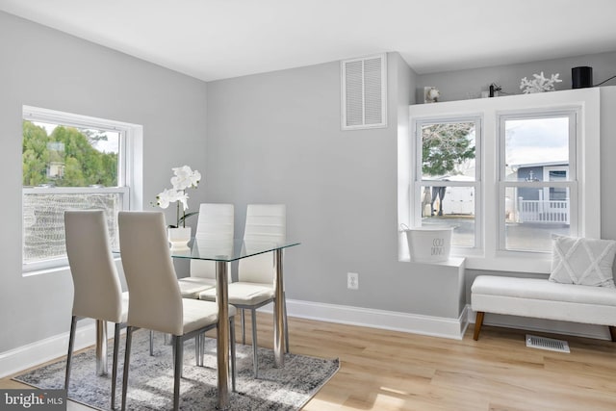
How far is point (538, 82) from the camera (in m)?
3.69
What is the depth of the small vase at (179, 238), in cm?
290.8
